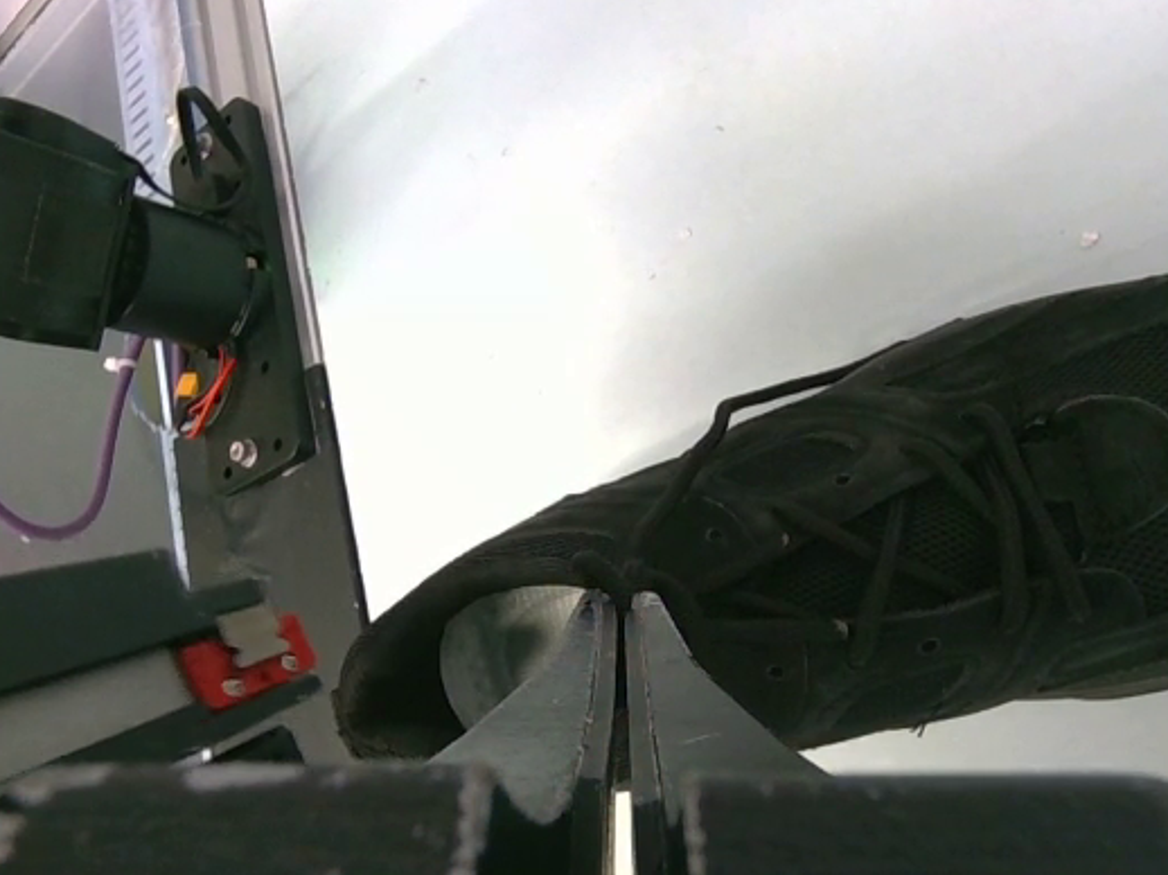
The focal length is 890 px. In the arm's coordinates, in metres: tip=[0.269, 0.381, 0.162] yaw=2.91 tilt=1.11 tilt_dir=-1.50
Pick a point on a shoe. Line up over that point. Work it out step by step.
Shoe: pixel (1058, 497)
Where the gripper would land: (723, 612)
Error right in the picture ~ 0.061 m
Error up in the picture ~ 0.023 m
Picture right, in the arm's axes = (cos(yaw), sin(yaw)) = (cos(2.91), sin(2.91)) = (-0.973, 0.230)
Picture up, in the arm's axes = (-sin(yaw), cos(yaw)) = (-0.230, -0.973)
Move = error right * picture right + error up * picture up = 0.061 * (-0.973, 0.230) + 0.023 * (-0.230, -0.973) = (-0.065, -0.008) m
Goal = tip + move = (0.269, 0.381) + (-0.065, -0.008) = (0.204, 0.373) m
Length of the move = sqrt((-0.065)**2 + (-0.008)**2) = 0.065 m
Already lined up (within 0.02 m)? 0.065 >= 0.02, so no
